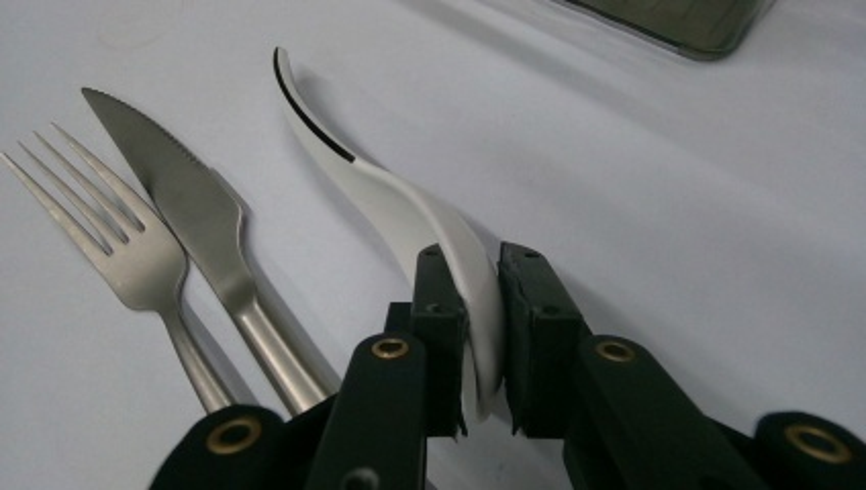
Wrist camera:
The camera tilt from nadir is 26°.
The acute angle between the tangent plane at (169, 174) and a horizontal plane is 2°.
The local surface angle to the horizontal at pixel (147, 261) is 2°.
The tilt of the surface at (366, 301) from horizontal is 0°.
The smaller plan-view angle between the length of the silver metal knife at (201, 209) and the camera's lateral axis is 49°.
